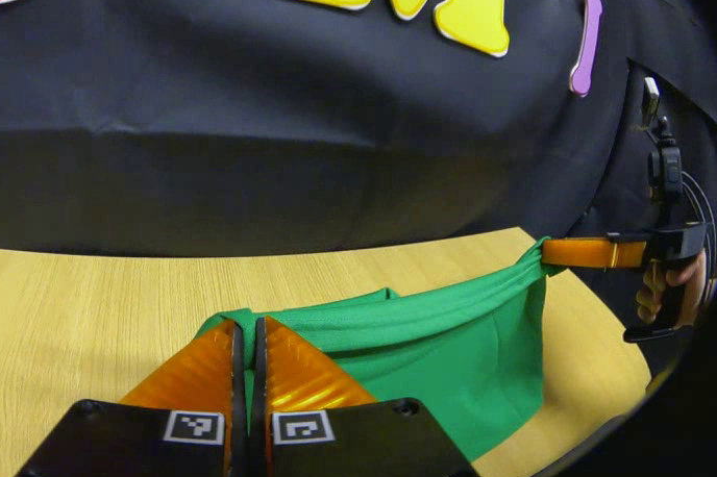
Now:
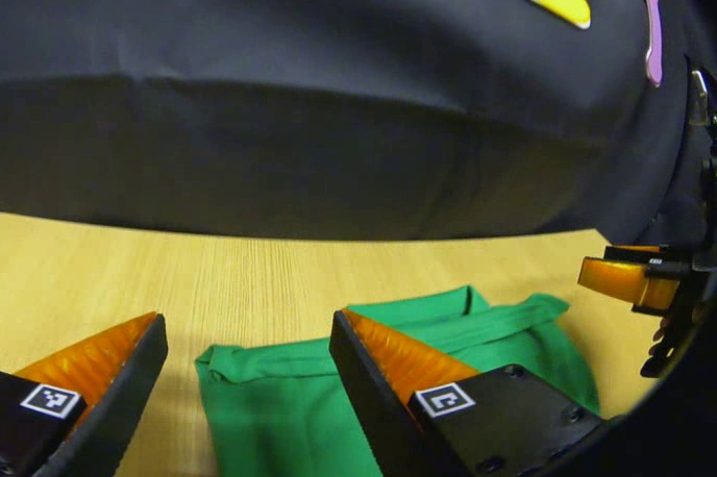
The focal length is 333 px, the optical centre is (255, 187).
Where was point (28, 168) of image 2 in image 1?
out of view
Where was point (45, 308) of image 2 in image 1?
[36, 332]
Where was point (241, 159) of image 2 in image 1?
[186, 195]
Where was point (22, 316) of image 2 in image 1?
[17, 339]
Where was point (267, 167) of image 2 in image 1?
[208, 199]
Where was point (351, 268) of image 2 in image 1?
[285, 277]
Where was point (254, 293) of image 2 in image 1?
[207, 304]
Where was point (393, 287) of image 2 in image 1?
[322, 291]
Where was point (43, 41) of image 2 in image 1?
[7, 93]
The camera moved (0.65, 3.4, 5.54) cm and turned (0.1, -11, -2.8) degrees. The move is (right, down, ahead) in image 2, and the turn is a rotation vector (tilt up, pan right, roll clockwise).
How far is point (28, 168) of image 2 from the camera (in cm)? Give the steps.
Match in image 1: out of view, so can't triangulate
Estimated depth ≈ 27.8 cm
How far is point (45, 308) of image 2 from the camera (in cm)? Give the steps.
Match in image 1: (36, 332)
Lens distortion: too large to triangulate
Estimated depth ≈ 21.6 cm
